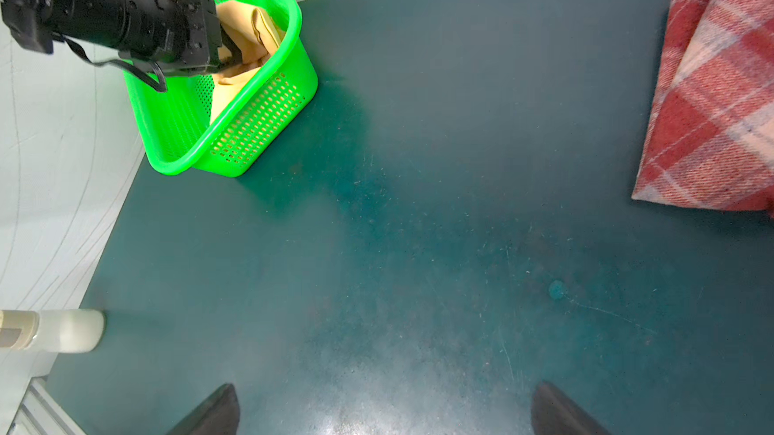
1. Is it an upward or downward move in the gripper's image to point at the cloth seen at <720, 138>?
up
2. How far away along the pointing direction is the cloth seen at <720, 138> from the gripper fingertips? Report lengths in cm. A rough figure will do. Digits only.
15
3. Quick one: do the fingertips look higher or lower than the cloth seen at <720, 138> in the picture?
lower
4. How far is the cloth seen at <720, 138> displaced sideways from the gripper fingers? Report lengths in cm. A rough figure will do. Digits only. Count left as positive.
-24
